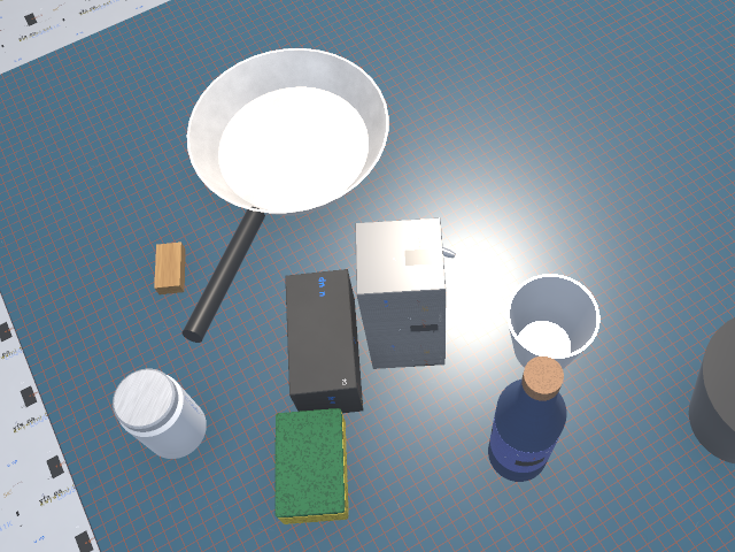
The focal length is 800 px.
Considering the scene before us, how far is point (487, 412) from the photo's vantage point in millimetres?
826

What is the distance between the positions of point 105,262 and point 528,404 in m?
0.548

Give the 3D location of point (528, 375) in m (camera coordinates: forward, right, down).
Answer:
(0.600, 0.122, 0.075)

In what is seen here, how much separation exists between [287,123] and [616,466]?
0.559 m

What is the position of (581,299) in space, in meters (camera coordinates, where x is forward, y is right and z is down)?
(0.798, 0.215, 0.024)

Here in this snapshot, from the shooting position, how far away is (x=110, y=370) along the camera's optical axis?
2.896ft

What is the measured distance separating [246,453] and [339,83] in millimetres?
470

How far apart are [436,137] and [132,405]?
1.577ft

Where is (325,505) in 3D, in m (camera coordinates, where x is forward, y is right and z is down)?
(0.758, -0.039, 0.216)

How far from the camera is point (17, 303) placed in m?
0.930

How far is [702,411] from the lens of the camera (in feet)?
2.401

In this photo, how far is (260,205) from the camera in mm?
957

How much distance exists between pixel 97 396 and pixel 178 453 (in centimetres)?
12.5

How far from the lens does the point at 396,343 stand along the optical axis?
794 mm

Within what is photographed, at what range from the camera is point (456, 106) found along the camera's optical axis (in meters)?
1.005

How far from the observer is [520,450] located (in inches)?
27.06

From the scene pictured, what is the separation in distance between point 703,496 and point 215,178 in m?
0.633

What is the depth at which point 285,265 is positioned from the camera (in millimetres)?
923
